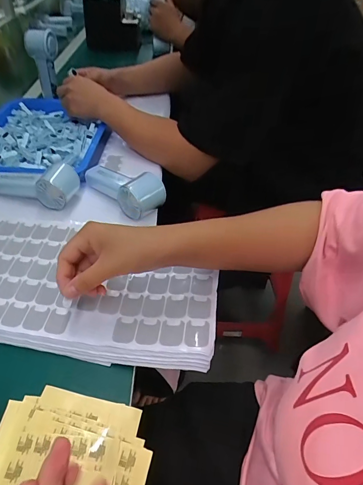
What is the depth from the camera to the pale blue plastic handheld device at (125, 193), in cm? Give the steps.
Edges: (97, 165), (154, 210)
Physical size across the view ≈ 12.2 cm
Apparent size = √((154 − 97)² + (210 − 165)²) = 73 px
Focal length ≈ 330 px
Depth = focal length × physical size ÷ apparent size = 330 × 12.2 ÷ 73 = 55.2 cm
